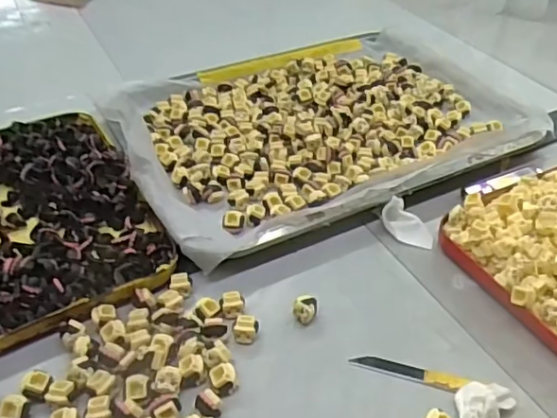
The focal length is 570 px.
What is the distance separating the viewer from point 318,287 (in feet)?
1.300

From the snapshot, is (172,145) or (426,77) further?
(426,77)

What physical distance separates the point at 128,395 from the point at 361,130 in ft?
1.005

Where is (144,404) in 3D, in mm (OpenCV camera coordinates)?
(-74, 108, 323)

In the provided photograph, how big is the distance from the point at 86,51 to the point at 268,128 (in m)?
0.291

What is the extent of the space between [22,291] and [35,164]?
146 mm

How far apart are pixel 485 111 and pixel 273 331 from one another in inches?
13.06

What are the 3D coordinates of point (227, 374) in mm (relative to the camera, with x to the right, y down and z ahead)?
(-29, 94, 328)

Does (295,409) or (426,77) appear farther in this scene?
(426,77)

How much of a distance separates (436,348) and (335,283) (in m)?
0.082

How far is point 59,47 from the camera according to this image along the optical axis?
2.269 ft

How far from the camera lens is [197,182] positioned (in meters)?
0.460

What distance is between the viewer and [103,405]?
0.316 metres

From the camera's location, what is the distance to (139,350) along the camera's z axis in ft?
1.088

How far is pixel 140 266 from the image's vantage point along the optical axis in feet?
1.287

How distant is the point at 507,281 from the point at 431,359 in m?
0.072

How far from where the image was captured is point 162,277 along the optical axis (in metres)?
0.388

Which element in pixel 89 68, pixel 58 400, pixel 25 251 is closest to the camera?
pixel 58 400

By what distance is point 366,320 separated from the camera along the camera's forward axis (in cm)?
37.5

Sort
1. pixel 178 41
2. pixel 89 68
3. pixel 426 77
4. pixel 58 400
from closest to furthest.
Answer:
pixel 58 400 < pixel 426 77 < pixel 89 68 < pixel 178 41

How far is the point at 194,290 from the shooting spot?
39.2 centimetres

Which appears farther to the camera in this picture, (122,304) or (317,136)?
(317,136)

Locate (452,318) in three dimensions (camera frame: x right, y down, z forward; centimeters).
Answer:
(11.5, 7.2, 37.4)
